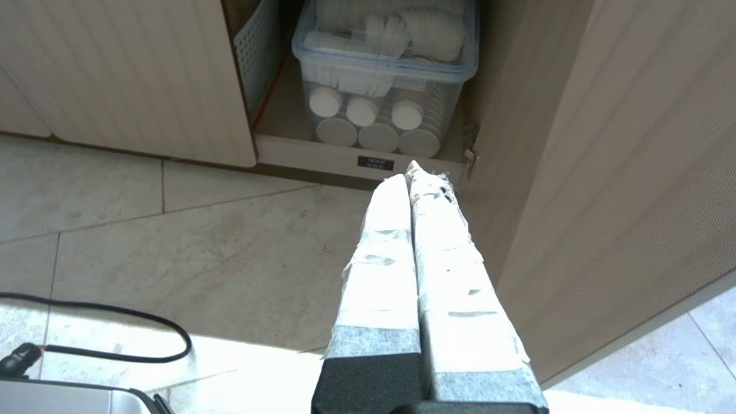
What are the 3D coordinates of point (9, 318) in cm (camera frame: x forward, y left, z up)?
(71.5, 60.0, -18.7)

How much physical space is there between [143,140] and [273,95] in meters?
0.286

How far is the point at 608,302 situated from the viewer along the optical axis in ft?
1.155

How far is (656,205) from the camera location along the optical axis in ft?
0.979

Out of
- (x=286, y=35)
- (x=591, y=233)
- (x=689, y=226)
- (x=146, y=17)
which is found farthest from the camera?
(x=286, y=35)

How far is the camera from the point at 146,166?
920 millimetres

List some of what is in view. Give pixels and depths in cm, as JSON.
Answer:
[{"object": "open door", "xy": [646, 168], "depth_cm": 30.9}]

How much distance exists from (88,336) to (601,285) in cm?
76.2

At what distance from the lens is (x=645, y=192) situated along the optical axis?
310 millimetres

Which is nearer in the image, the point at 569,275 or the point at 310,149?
the point at 569,275

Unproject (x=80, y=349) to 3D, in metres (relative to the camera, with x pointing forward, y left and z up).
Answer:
(0.694, 0.467, -0.232)

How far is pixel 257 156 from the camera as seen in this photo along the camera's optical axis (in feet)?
2.820

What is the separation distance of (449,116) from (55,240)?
2.531 ft

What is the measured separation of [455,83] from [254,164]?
0.419m

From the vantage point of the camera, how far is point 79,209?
33.40 inches

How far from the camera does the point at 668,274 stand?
0.936 feet

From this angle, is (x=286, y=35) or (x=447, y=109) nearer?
(x=447, y=109)

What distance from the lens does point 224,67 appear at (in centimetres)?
67.3
